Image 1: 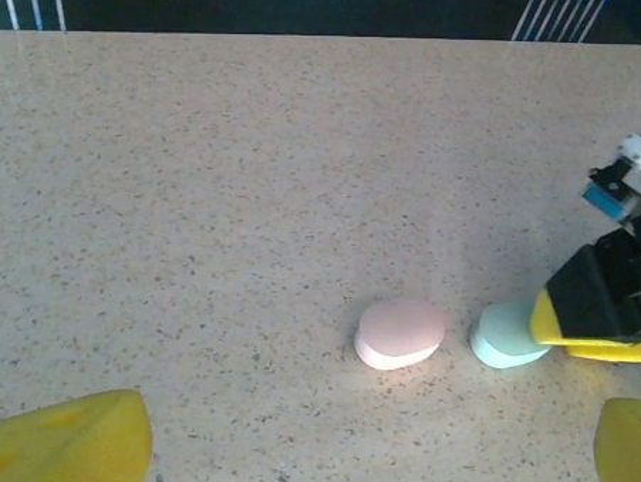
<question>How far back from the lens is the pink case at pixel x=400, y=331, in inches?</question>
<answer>13.7in.</answer>
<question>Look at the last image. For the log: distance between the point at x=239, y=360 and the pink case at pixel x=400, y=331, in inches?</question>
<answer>4.0in.</answer>
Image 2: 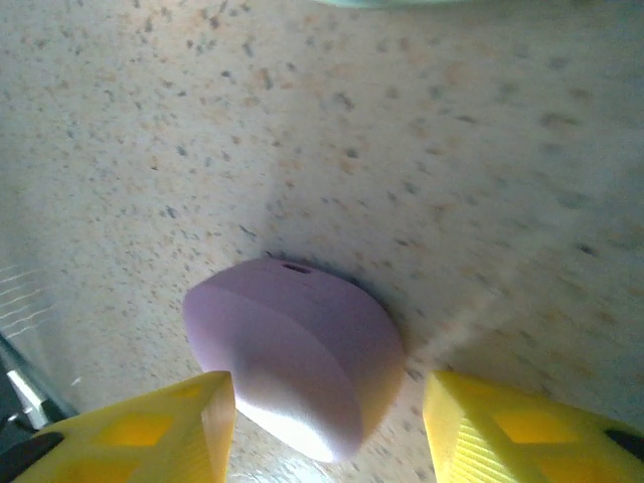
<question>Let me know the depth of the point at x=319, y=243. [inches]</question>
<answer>3.9in.</answer>
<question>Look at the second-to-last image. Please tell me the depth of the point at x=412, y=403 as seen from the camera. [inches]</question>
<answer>13.6in.</answer>
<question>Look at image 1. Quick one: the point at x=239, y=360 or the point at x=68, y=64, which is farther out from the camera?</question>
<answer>The point at x=68, y=64.</answer>
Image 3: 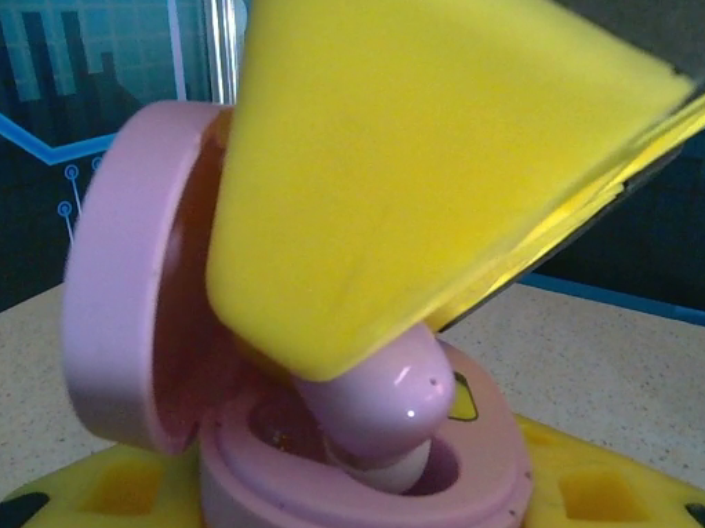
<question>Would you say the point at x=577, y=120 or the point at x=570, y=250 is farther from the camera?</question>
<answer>The point at x=570, y=250.</answer>
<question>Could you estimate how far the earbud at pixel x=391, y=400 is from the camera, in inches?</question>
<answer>1.9in.</answer>
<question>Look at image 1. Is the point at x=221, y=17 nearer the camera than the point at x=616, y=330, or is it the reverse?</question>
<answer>The point at x=616, y=330.</answer>
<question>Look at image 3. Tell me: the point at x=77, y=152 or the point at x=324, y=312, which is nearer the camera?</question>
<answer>The point at x=324, y=312.</answer>
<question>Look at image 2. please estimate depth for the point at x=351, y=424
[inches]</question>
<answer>3.2in.</answer>
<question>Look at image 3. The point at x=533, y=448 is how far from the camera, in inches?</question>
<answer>2.8in.</answer>
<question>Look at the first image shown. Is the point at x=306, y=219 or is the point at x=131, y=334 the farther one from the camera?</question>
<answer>The point at x=306, y=219.</answer>
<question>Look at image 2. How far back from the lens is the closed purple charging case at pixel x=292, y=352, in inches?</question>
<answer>3.2in.</answer>
